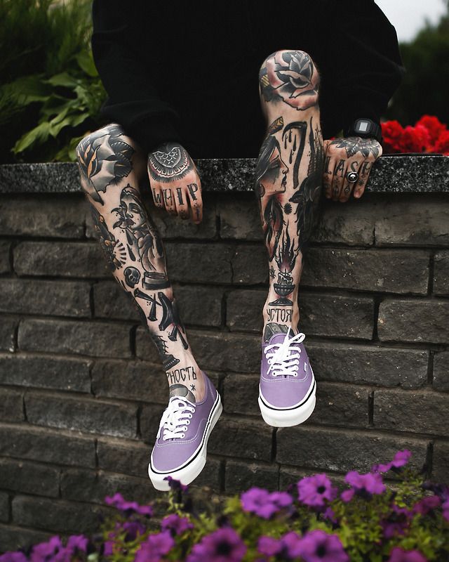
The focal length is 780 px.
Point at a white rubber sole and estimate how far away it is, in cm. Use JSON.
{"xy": [192, 464], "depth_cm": 116.8}
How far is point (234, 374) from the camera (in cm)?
137.5
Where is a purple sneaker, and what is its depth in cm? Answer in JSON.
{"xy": [184, 438], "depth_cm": 118.2}
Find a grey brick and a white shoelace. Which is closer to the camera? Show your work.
Grey brick: pixel (342, 449), depth ≈ 133.0 cm
White shoelace: pixel (284, 355), depth ≈ 120.4 cm
Compare the depths: 120.4 < 133.0
Answer: white shoelace
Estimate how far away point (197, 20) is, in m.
1.324
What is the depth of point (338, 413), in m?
1.327
